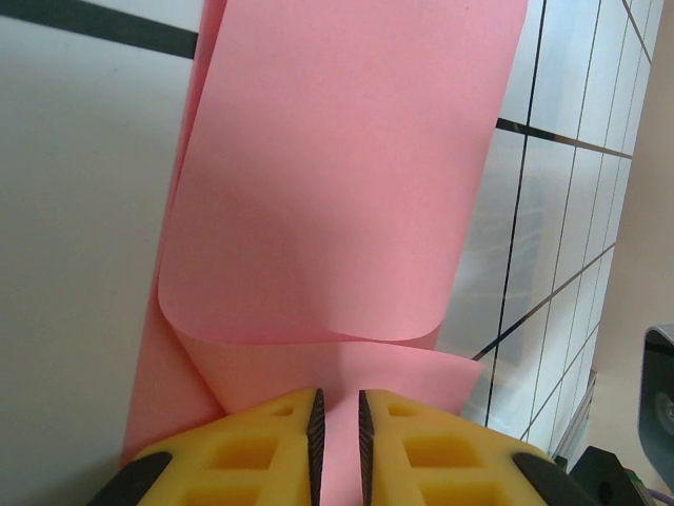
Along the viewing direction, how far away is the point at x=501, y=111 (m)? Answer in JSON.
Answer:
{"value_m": 0.157}
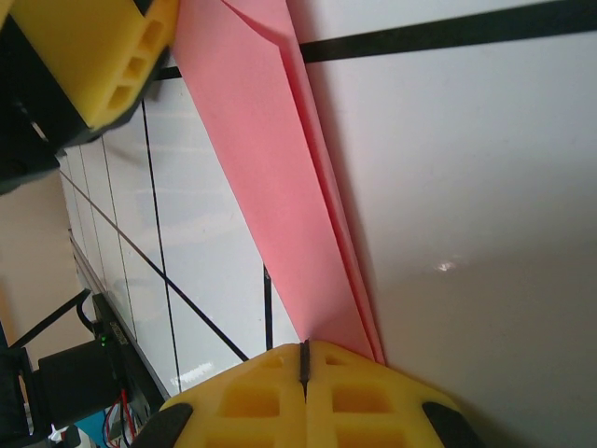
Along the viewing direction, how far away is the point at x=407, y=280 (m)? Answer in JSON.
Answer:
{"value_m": 0.070}
